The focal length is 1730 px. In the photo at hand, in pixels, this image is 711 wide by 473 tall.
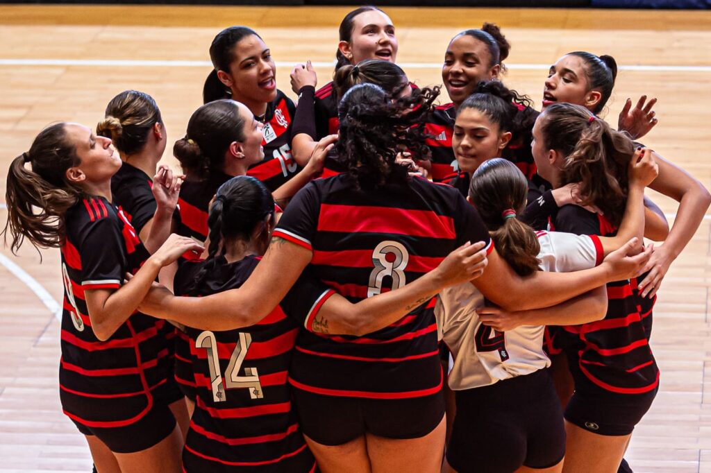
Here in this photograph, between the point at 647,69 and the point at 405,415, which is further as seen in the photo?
the point at 647,69

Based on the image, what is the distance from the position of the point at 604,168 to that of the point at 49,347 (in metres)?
5.89

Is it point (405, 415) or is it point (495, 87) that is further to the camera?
point (495, 87)

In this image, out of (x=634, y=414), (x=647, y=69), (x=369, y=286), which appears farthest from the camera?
(x=647, y=69)

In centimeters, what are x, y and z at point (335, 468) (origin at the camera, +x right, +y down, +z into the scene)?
(-7, 77, 574)

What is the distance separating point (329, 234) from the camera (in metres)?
5.23

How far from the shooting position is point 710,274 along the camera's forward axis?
479 inches

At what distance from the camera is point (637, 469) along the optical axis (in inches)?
338

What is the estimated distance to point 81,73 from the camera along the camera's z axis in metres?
19.2

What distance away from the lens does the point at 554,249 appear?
19.0 ft

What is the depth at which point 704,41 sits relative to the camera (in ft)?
65.3

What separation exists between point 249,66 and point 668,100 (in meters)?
9.88

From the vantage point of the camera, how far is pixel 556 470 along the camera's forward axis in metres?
6.04

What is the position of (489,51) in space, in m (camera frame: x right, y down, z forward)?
(0.64, -0.88, 8.24)

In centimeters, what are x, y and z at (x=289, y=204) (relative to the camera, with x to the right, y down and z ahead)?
(-20, -10, 531)

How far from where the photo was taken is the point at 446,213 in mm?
5277

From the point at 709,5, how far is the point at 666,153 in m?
6.78

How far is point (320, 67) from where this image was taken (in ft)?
61.4

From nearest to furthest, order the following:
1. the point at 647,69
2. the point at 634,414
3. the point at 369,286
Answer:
1. the point at 369,286
2. the point at 634,414
3. the point at 647,69

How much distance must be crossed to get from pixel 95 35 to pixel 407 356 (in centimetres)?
1634

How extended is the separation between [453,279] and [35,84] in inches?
562

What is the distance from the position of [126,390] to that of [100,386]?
96mm
